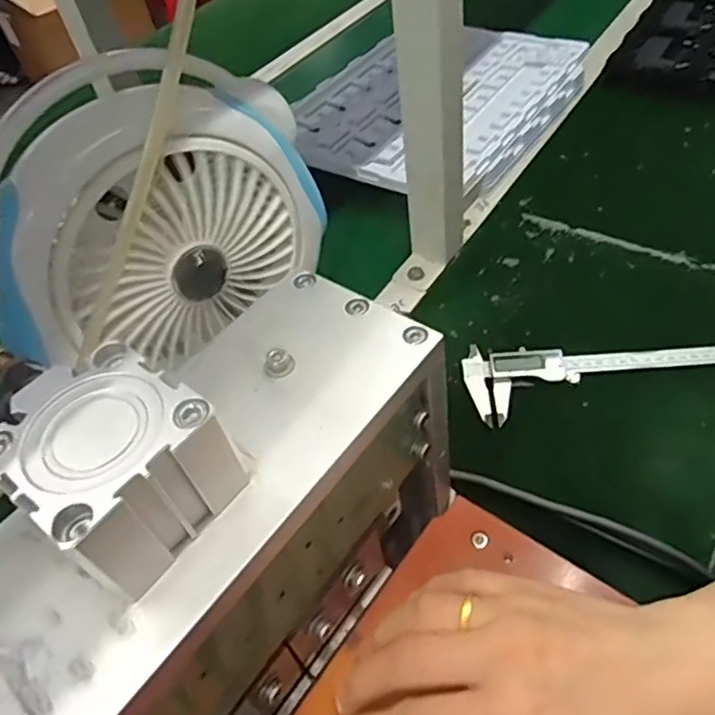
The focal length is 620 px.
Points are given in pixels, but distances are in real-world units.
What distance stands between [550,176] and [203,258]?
44.8cm

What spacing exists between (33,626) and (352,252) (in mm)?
560

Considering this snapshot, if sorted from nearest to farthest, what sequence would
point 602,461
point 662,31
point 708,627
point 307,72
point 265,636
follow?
point 265,636 < point 708,627 < point 602,461 < point 662,31 < point 307,72

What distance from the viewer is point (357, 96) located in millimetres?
799

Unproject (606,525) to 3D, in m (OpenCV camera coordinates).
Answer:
(0.170, 0.114, 0.418)

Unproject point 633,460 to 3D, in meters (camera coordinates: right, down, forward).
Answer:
(0.214, 0.079, 0.471)

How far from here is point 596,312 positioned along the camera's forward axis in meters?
0.555

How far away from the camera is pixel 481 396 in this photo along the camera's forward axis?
1.660 ft

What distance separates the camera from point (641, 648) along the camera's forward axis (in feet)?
0.832

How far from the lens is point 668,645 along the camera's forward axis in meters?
0.256

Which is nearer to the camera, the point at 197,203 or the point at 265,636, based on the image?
the point at 265,636

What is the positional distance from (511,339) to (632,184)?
279 millimetres

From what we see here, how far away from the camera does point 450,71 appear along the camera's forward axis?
468 millimetres

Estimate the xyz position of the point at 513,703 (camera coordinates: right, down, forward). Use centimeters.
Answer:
(5.9, 13.0, 23.8)

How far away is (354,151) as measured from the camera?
2.352 ft

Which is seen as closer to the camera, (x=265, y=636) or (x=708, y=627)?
(x=265, y=636)

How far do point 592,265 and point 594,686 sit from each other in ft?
1.434

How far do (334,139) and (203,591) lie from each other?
63.2cm

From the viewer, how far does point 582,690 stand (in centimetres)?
23.8

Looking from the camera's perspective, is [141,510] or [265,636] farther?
[265,636]

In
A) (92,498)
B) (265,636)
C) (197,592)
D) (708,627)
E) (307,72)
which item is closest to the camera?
(92,498)

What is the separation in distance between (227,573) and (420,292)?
434 mm

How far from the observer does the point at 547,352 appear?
1.692 ft
